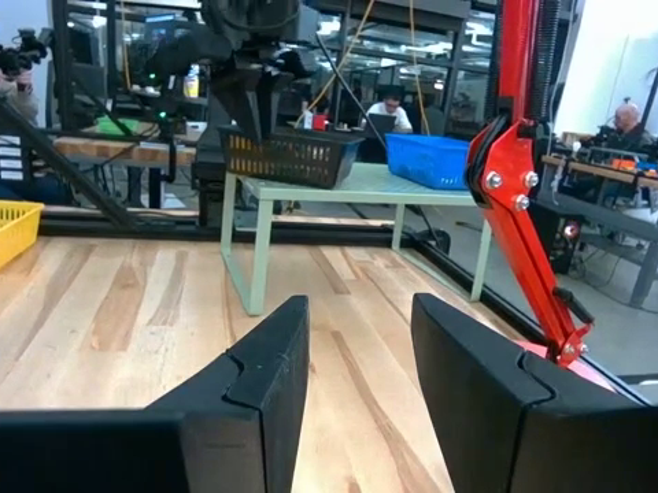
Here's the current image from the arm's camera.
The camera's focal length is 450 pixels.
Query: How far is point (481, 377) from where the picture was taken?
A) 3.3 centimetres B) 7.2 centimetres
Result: B) 7.2 centimetres
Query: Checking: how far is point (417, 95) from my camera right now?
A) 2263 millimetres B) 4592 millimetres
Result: B) 4592 millimetres
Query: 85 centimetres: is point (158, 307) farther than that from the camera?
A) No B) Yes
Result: A) No
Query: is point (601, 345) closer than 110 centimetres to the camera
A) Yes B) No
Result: B) No
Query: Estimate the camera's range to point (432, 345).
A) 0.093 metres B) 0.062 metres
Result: A) 0.093 metres
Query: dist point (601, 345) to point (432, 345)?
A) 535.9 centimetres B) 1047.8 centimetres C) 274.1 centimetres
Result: C) 274.1 centimetres
